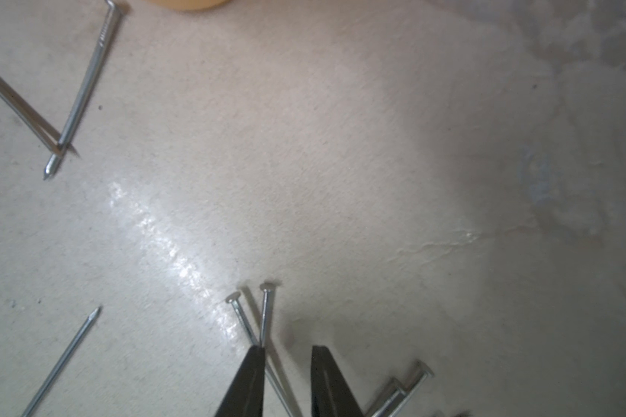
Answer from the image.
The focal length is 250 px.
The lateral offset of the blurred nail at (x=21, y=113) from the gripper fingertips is twelve centimetres to the left.
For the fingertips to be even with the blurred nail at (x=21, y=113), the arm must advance five centimetres.
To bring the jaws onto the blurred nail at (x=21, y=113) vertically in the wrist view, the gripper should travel eight centimetres up.
